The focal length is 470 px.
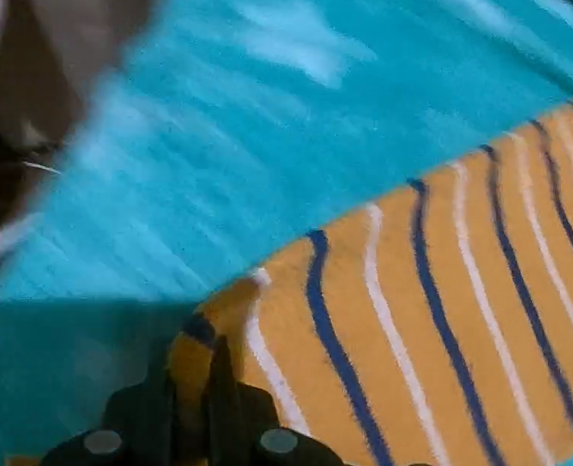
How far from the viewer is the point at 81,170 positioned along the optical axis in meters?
0.17

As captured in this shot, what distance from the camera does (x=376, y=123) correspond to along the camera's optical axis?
7.56 inches

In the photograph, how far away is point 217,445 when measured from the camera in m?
0.07

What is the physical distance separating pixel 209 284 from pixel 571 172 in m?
0.15

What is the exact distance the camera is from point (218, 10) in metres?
0.20

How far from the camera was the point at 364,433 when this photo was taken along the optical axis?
0.12 meters

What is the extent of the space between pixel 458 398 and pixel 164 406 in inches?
3.45

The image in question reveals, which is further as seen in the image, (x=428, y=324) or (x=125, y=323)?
(x=125, y=323)

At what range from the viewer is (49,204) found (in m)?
0.16

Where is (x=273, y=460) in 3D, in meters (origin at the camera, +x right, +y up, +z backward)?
(-0.001, -0.037, -0.070)

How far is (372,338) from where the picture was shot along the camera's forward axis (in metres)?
0.12

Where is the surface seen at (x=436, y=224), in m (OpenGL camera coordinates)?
(0.048, 0.003, -0.144)

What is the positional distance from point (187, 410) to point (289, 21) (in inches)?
6.77

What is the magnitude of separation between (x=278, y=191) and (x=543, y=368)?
0.383 feet

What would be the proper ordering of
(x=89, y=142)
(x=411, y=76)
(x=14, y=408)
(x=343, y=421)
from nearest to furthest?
(x=343, y=421) < (x=14, y=408) < (x=89, y=142) < (x=411, y=76)

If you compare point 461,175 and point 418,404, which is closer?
point 418,404

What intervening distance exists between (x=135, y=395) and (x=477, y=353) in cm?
10.0

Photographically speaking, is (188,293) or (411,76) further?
(411,76)

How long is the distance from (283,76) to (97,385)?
5.60 inches

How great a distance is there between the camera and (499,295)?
0.463ft

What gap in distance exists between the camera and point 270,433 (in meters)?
0.08

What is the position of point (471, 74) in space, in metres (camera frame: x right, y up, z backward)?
(0.095, 0.076, -0.210)

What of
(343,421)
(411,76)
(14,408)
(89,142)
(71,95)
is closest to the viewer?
(343,421)
